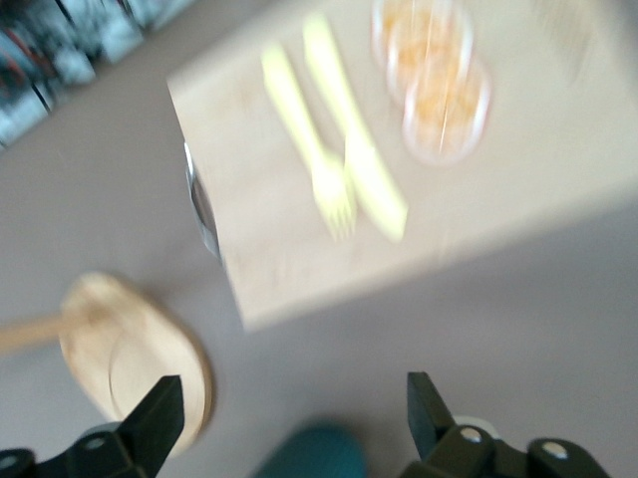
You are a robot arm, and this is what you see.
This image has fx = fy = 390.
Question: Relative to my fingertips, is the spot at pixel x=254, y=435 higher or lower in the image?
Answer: Lower.

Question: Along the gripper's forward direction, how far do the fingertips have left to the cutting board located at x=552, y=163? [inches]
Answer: 4.0 inches.

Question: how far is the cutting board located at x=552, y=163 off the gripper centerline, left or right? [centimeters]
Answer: Right 16.6 centimeters.

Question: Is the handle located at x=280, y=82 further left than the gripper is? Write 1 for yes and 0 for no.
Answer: 1

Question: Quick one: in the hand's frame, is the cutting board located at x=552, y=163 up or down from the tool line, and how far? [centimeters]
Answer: Up 10.0 centimeters.

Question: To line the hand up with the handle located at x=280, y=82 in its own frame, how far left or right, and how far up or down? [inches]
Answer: Left 0.8 inches, up 6.8 inches.

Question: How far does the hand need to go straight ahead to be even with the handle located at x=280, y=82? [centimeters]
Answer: 17.5 centimeters.

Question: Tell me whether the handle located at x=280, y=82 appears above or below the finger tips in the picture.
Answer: Above.

